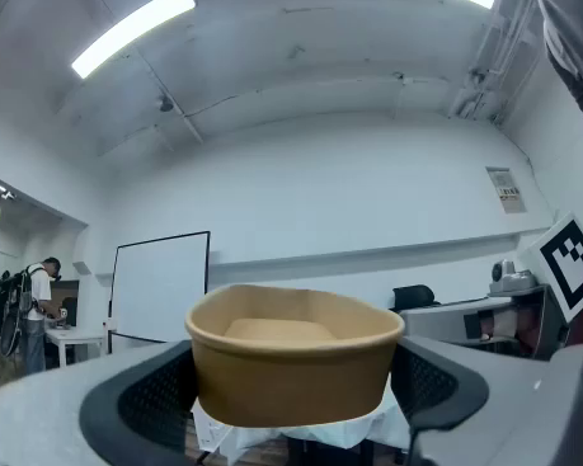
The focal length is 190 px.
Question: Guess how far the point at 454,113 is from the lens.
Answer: 183.8 centimetres

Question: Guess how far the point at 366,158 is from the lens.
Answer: 176.9 centimetres

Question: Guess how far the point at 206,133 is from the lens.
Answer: 220.5 centimetres

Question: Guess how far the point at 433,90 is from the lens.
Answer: 166.9 centimetres

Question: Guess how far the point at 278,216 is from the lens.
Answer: 167.6 centimetres

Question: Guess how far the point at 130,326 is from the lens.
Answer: 133.8 centimetres

